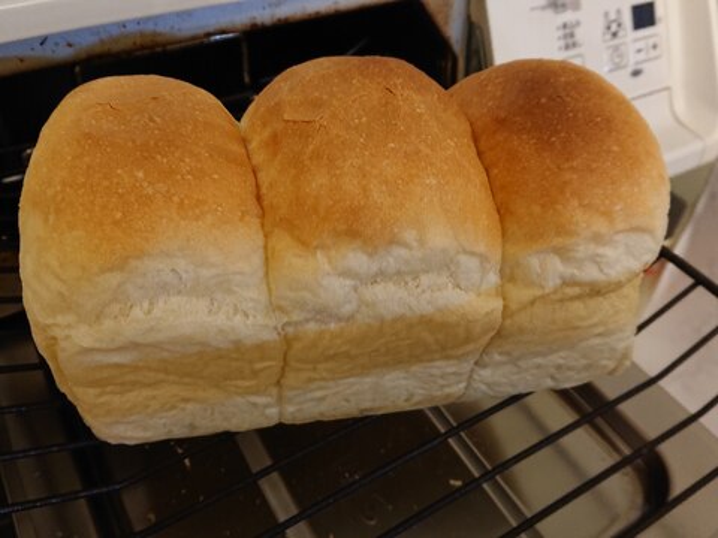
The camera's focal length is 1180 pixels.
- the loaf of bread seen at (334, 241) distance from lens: 340 mm.
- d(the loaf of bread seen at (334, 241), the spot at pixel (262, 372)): 54 mm.
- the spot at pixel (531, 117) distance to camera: 374 mm.
